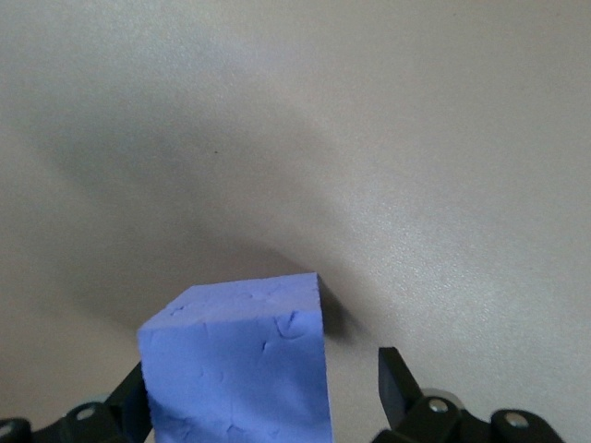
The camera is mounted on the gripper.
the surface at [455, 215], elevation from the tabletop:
0 mm
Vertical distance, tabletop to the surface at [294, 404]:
64 mm
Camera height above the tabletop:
171 mm
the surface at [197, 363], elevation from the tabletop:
63 mm
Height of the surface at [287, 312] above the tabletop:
62 mm
